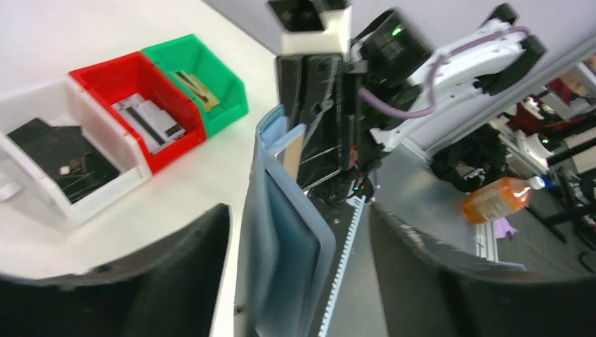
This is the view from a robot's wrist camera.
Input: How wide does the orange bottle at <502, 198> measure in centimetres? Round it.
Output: 9cm
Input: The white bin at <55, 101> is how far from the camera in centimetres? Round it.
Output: 44cm
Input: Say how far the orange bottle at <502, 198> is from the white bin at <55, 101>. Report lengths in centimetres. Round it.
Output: 98cm
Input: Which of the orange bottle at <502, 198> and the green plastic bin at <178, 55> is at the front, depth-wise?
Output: the green plastic bin
